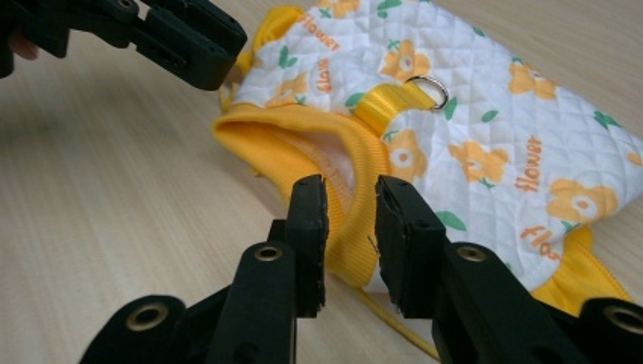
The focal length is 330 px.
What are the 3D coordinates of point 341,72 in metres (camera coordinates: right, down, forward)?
(0.011, -0.057, 0.171)

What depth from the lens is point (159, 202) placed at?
18.0 cm

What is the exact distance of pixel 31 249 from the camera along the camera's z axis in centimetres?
16.6

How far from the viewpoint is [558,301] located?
0.395 ft

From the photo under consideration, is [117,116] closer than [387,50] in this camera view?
No

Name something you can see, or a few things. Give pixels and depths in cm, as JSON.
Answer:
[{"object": "yellow collar", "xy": [304, 144], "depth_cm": 17.0}]

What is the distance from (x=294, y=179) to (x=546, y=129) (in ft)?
0.405

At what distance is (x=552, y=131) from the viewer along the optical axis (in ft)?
0.510

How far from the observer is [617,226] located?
0.547ft

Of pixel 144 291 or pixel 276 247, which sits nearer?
pixel 276 247

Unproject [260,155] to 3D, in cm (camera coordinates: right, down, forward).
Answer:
(-3.2, -1.4, 17.6)

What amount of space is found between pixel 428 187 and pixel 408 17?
11.3 centimetres

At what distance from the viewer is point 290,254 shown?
0.069 metres

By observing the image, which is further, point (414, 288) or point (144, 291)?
point (144, 291)

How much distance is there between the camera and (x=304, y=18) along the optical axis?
20.2cm

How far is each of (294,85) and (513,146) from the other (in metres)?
0.115

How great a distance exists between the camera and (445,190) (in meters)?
0.133

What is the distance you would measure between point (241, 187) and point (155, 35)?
8.9 centimetres
